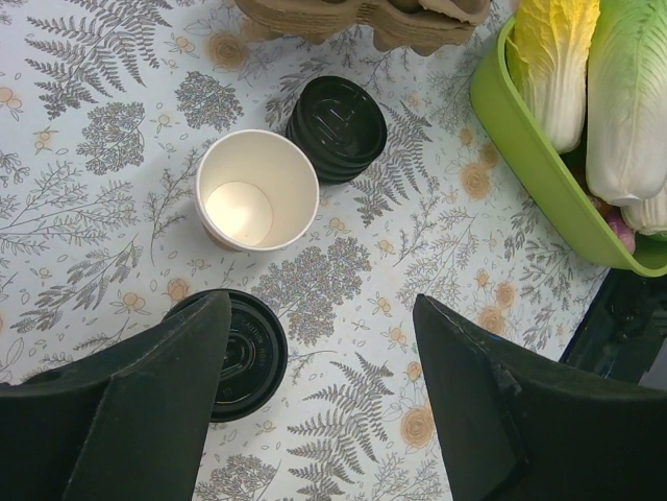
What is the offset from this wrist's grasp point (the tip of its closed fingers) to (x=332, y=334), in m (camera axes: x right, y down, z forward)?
(0.009, 0.061, 0.254)

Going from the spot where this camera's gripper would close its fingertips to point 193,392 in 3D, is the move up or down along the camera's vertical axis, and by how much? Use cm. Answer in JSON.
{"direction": "down", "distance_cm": 2.0}

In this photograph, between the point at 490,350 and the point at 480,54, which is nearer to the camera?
the point at 490,350

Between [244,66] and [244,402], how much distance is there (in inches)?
12.53

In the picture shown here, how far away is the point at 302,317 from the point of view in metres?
0.395

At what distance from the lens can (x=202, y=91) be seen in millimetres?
388

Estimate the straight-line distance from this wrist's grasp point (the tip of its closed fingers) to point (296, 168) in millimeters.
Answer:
185

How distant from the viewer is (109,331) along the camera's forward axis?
0.334 m

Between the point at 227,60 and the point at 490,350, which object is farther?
the point at 227,60

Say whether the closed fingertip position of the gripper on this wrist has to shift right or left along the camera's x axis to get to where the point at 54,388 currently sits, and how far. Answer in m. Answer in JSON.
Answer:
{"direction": "left", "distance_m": 0.040}

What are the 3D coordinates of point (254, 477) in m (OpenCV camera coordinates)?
(-0.063, 0.198, 0.360)

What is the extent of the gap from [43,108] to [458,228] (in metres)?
0.424

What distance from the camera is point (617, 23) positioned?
0.429 metres

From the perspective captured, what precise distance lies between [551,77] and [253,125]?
1.087 feet

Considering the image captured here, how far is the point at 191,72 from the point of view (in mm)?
386

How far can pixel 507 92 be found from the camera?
0.430 metres

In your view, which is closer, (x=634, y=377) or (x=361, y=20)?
(x=361, y=20)

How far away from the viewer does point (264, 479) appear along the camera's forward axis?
1.190ft

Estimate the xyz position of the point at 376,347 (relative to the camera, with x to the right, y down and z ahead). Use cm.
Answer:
(5.3, 9.5, 41.9)

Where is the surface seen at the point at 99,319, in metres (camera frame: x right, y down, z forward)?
(-0.185, 0.054, 0.333)

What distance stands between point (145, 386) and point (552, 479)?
2.96 inches

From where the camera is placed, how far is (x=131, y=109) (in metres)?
0.363

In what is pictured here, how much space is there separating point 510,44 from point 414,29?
188 millimetres

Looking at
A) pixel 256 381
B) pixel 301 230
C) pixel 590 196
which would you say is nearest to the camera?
pixel 256 381

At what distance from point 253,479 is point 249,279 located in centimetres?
17.8

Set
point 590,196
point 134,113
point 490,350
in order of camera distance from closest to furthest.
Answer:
point 490,350, point 134,113, point 590,196

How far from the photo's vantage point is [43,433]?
5.3cm
